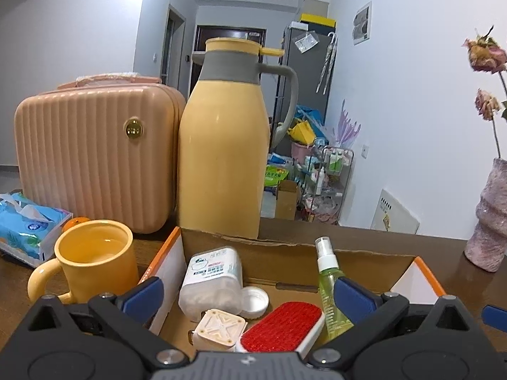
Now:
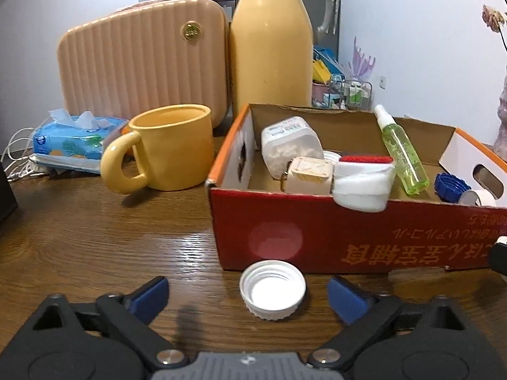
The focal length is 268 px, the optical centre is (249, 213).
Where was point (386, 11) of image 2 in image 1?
[377, 77]
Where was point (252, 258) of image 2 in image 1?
out of view
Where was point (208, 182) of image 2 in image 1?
hidden
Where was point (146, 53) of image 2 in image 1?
[90, 145]
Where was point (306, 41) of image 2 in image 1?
[259, 147]
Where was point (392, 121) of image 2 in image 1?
[333, 264]
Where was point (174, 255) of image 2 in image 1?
out of view
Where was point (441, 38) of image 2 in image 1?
[429, 112]
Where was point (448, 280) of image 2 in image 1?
out of view
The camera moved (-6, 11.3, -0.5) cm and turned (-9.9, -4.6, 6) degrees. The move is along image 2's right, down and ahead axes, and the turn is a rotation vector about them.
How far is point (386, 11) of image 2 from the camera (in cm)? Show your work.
Match in image 1: (377, 77)
Lens distortion: too large to triangulate
Depth ≈ 124.5 cm
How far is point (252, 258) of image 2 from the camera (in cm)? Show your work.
Match in image 1: out of view, so can't triangulate
Depth ≈ 18.2 cm
